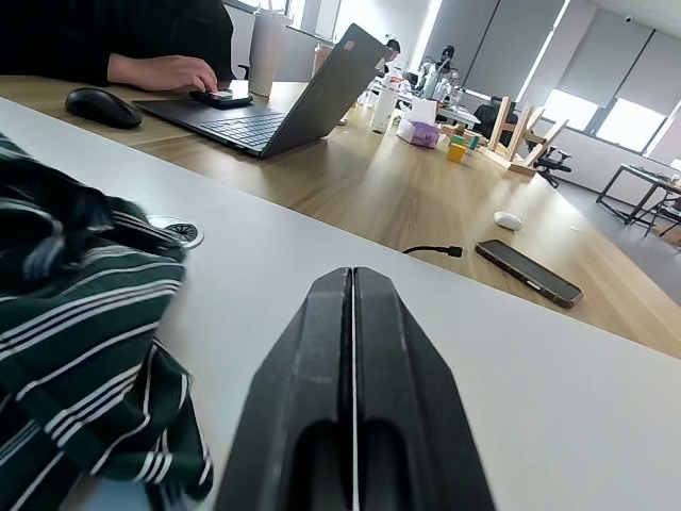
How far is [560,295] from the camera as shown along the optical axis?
17.04 inches

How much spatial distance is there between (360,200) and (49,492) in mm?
470

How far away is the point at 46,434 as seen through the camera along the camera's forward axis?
0.129m

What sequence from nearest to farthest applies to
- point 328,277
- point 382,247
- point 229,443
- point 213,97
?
point 328,277 → point 229,443 → point 382,247 → point 213,97

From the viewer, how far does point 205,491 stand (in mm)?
142

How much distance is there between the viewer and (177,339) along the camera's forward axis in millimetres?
210

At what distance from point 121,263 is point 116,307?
0.037 meters

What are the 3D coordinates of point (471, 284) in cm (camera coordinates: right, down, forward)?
(15.4, 1.9, 39.1)

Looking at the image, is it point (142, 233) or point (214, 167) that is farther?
point (214, 167)

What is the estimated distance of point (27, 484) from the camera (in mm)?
120

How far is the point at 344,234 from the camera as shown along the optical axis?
0.393m

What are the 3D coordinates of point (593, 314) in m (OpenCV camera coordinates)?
(0.336, 0.062, 0.436)

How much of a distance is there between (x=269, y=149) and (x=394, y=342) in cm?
52.4

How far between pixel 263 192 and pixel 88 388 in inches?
13.64

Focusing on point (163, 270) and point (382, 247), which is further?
point (382, 247)

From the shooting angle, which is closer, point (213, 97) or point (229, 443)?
point (229, 443)

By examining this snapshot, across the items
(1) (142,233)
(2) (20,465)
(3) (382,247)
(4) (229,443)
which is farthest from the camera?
(3) (382,247)

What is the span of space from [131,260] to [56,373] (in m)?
0.076

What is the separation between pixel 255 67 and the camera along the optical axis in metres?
0.963

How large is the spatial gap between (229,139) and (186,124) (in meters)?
0.080

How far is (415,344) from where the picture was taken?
6.6cm

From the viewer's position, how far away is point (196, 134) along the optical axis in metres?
0.538

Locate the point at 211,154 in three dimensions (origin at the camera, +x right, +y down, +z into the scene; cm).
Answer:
(-19.9, -17.1, 48.5)
